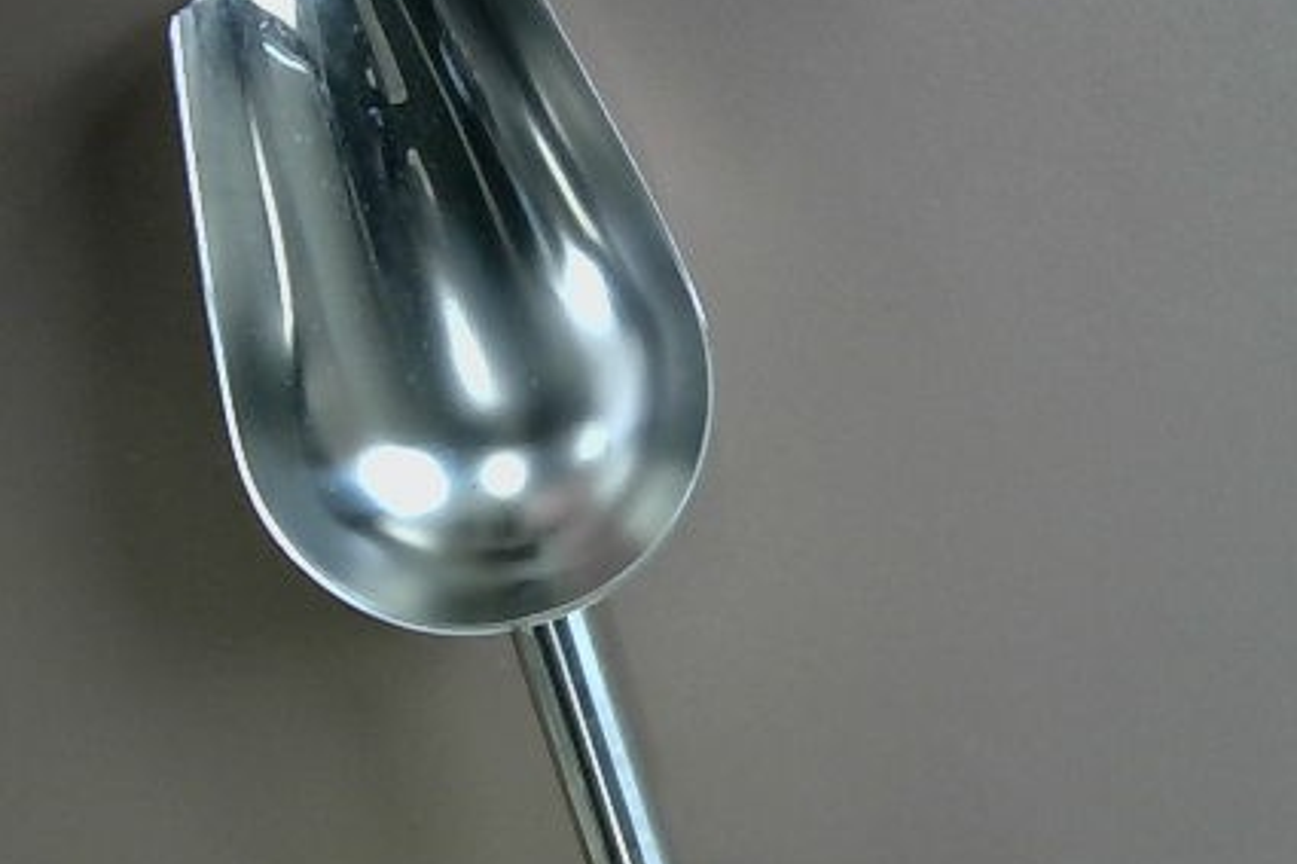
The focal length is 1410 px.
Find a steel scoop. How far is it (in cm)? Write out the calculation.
Pixel: (456, 392)
Edge pixels: (263, 519), (710, 422)
Size in the image = sqrt((710 - 263)^2 + (519 - 422)^2) = 457 px
Physical size ≈ 9.1 cm
Depth = focal length * physical size / size in the image = 1410 * 9.1 / 457 = 28.1 cm
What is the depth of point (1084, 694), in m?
0.356
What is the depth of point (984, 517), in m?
0.341
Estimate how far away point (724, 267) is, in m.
0.319
